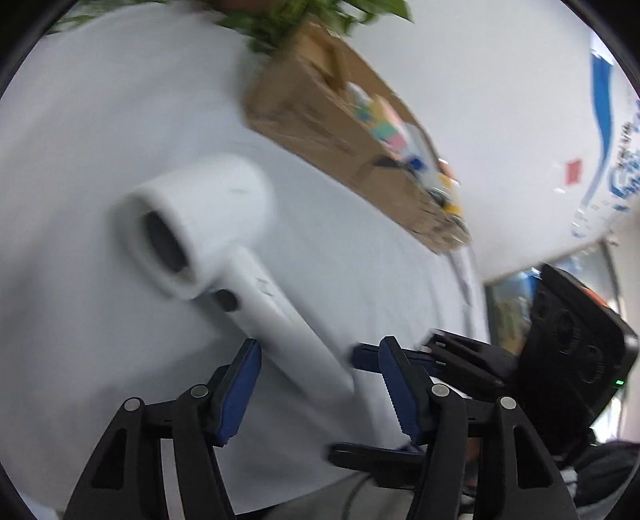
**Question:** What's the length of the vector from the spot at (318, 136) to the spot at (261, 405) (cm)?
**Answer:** Approximately 24.0 centimetres.

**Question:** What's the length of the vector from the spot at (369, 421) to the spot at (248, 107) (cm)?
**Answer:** Approximately 33.8 centimetres.

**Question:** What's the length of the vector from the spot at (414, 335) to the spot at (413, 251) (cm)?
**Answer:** Approximately 12.6 centimetres.

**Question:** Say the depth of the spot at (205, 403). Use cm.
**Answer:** Somewhere near 6.8 centimetres.

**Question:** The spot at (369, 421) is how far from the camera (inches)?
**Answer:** 8.0 inches from the camera.

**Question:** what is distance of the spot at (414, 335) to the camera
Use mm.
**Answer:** I'd say 290 millimetres.

